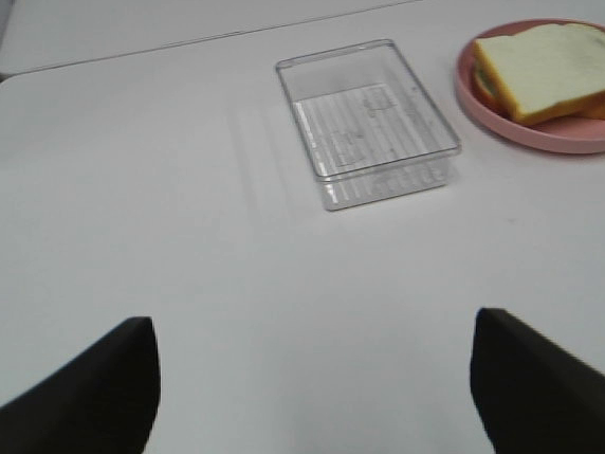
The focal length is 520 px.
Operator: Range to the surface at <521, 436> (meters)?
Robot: 0.098 m
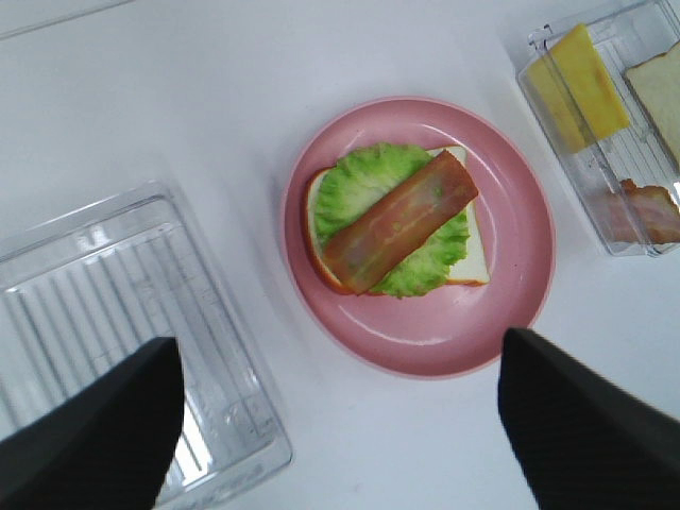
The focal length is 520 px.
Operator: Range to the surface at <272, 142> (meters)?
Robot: 0.404 m
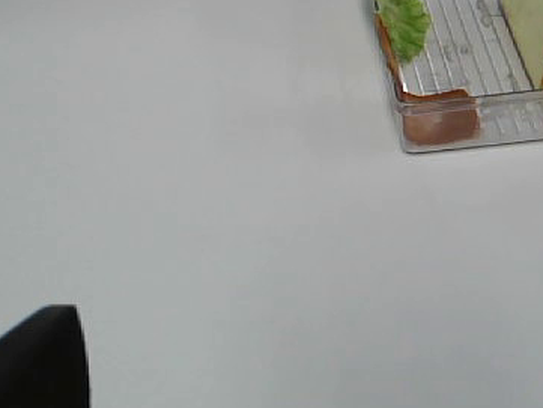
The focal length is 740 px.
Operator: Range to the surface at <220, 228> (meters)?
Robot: 0.450 m
